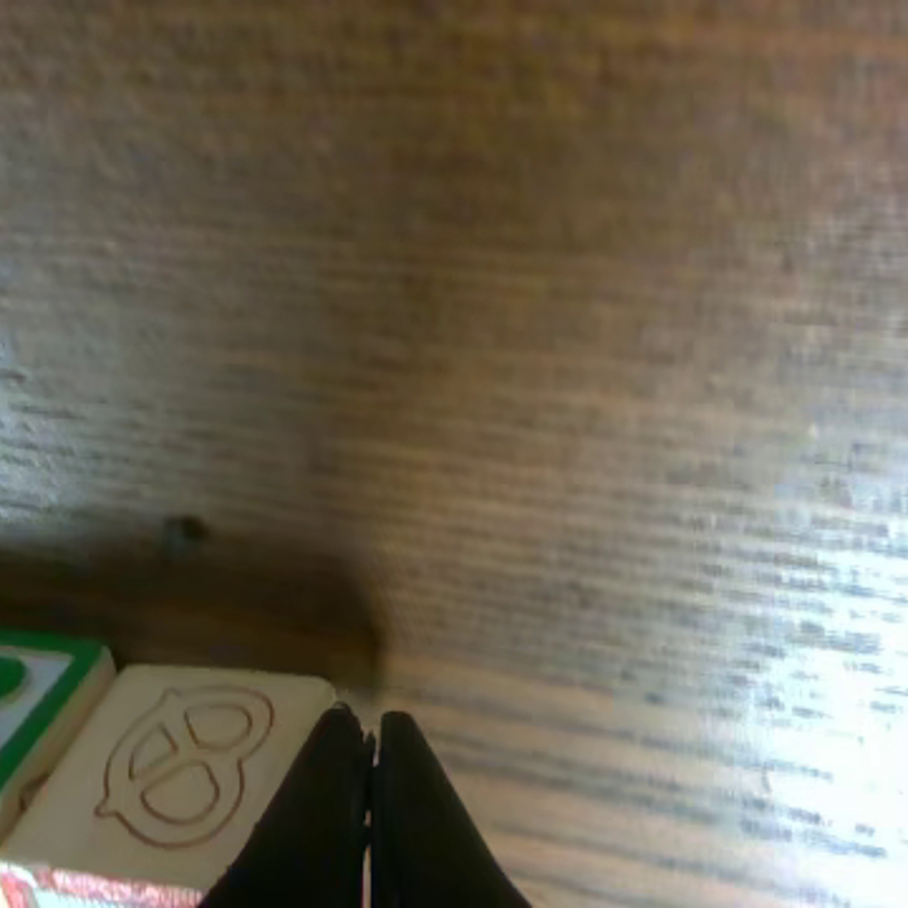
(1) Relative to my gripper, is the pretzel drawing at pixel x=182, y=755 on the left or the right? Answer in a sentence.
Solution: Horizontally, the pretzel drawing at pixel x=182, y=755 is offset from the gripper to the left.
